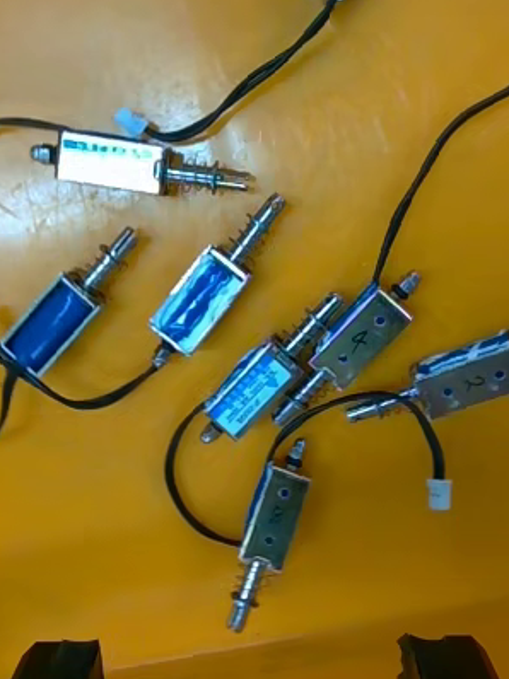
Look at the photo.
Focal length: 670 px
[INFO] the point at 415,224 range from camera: 8 in
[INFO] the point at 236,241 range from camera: 8 in
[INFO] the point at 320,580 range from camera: 9 in
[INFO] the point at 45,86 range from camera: 8 in
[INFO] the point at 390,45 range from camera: 7 in
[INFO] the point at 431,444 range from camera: 8 in
